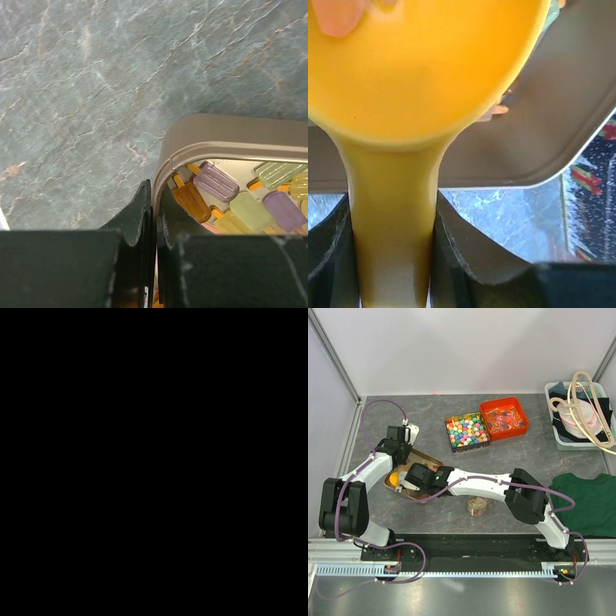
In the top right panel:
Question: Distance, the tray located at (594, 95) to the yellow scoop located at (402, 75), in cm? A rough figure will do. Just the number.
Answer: 14

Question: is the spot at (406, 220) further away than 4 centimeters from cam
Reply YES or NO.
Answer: YES

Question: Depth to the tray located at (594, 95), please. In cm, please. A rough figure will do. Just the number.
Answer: 19

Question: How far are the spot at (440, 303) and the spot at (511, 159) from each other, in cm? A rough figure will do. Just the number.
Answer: 12

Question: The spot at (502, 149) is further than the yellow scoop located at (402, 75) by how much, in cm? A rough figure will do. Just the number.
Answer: 14

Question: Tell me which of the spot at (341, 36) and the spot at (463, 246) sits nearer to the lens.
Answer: spot at (341, 36)

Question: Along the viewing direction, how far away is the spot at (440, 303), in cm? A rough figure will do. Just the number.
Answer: 10

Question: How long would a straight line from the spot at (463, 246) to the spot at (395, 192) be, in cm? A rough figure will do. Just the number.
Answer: 2

